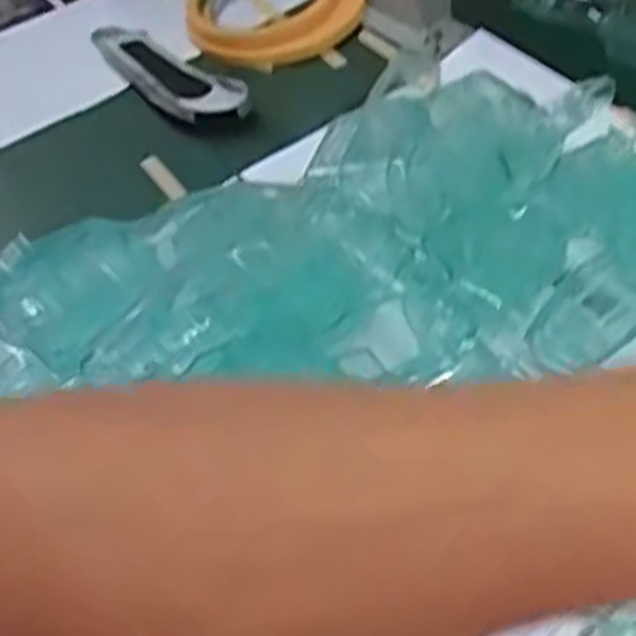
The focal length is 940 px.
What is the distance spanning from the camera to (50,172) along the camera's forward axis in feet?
1.739

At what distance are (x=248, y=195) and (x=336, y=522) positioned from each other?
0.219 m

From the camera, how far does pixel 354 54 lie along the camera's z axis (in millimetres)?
564

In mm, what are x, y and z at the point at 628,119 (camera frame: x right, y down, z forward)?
(137, -88, 409)

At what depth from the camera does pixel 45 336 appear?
357mm

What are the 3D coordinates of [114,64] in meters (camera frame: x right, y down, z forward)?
(-0.131, -0.164, 0.617)

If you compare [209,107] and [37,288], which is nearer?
[37,288]

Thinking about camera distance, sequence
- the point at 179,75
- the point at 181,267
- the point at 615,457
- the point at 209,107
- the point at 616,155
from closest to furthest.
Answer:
the point at 615,457, the point at 181,267, the point at 616,155, the point at 209,107, the point at 179,75

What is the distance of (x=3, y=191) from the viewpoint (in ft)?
1.705

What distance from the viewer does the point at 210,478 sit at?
187 mm

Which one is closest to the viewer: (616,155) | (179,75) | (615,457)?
(615,457)

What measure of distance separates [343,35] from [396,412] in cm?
42.3

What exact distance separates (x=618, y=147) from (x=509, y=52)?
0.479 ft

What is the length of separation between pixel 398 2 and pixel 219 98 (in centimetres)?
12.7

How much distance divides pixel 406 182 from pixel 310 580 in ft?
0.811

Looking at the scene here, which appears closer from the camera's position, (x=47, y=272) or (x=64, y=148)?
(x=47, y=272)

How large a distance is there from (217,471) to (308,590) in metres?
0.030

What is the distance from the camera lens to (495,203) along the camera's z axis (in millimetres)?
388

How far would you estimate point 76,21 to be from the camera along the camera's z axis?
0.644 m

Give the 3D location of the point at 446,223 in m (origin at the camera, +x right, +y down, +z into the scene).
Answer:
(0.052, -0.038, 0.379)

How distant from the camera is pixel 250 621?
189mm

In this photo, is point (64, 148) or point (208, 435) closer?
point (208, 435)

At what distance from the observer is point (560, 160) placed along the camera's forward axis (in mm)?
397
